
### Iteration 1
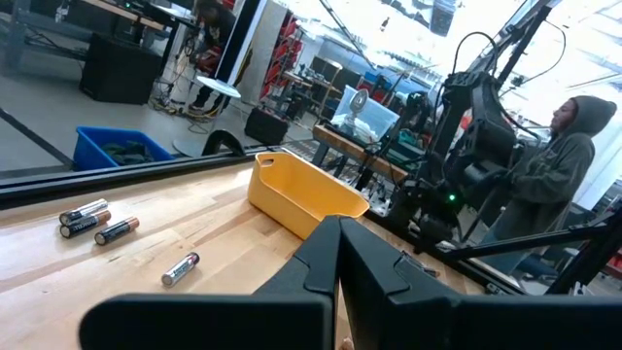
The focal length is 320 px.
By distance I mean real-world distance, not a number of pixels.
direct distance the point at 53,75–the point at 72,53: 0.9ft
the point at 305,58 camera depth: 15.6ft
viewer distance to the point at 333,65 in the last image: 15.4ft
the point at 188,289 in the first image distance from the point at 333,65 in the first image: 15.6ft

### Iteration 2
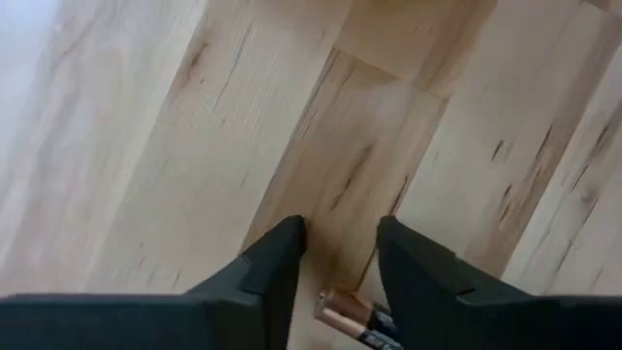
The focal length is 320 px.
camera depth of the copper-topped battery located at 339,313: 0.3ft
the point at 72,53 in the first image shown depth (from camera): 9.9ft
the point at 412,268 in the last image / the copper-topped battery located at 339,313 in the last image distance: 0.1ft
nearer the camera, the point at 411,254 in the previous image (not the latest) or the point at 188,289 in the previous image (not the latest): the point at 188,289 in the previous image (not the latest)
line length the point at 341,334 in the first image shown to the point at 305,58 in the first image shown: 15.9ft
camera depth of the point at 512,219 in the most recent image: 0.3ft
